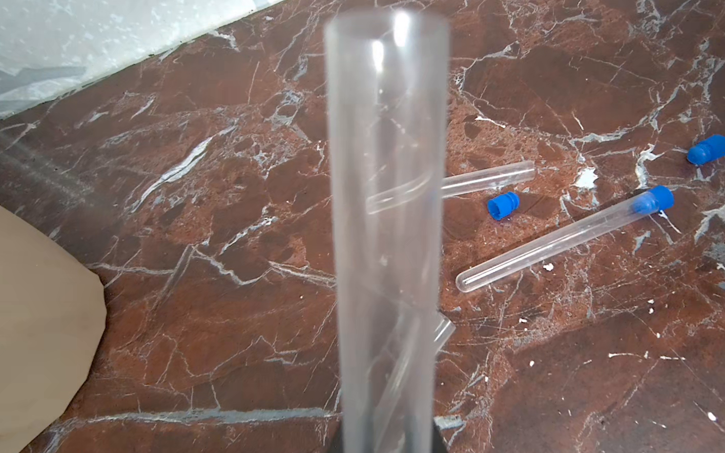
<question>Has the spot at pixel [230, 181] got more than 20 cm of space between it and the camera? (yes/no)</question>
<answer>yes</answer>
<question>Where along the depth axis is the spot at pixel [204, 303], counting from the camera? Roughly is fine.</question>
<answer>29 cm</answer>
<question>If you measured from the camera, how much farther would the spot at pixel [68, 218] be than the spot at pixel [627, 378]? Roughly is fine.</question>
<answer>16 cm</answer>
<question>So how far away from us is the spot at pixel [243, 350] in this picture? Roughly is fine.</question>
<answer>26 cm</answer>
